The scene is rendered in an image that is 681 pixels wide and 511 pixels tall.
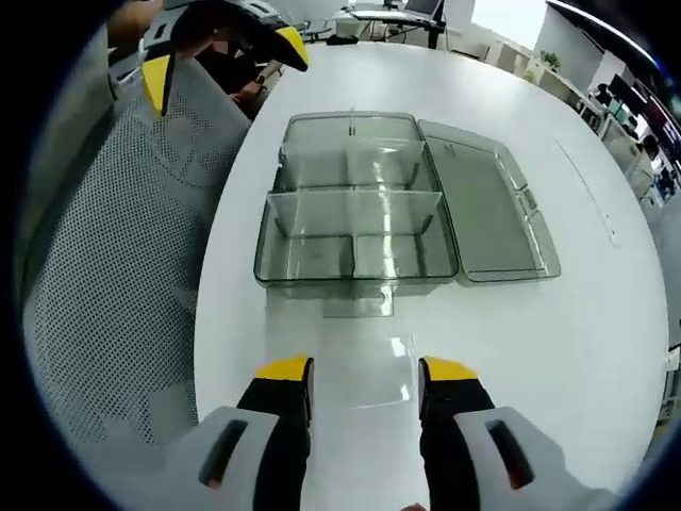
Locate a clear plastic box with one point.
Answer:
(358, 230)

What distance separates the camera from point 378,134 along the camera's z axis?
199mm

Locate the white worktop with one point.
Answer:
[596, 350]

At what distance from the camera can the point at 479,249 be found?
0.15 meters

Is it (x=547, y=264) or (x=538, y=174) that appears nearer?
(x=547, y=264)

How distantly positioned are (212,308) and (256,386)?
114mm

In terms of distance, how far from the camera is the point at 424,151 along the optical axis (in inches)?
6.33

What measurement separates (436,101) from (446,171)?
0.692 ft

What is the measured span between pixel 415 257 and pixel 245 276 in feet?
0.45

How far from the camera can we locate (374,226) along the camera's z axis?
168 mm

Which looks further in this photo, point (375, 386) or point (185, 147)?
point (185, 147)

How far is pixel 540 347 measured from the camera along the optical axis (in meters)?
0.14

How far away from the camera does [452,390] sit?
0.234 feet

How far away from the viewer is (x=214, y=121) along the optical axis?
20.6 cm

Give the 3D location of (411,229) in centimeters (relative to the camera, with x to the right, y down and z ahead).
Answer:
(4.2, -2.3, 17.2)

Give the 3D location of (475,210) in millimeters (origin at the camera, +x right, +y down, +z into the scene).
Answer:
(100, -42, 170)

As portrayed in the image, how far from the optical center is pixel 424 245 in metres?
0.17

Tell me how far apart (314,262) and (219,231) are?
100 millimetres

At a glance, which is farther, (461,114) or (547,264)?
(461,114)
